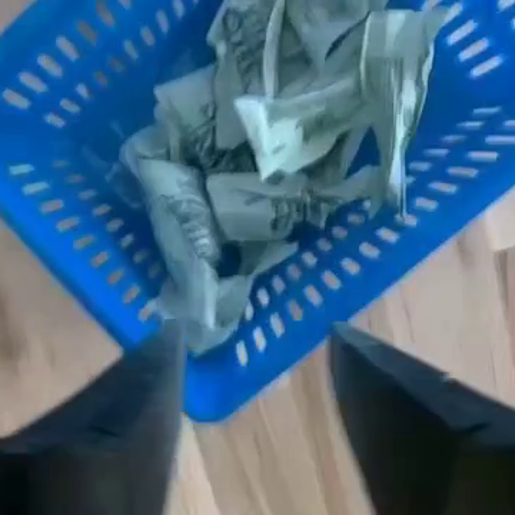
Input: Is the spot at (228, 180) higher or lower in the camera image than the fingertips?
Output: In the camera image, the spot at (228, 180) appears higher than the fingertips.
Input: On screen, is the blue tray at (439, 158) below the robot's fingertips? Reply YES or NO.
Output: NO.
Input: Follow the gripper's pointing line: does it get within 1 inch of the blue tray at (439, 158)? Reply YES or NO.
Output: NO
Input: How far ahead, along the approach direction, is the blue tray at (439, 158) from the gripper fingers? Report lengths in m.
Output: About 0.052 metres along the axis.
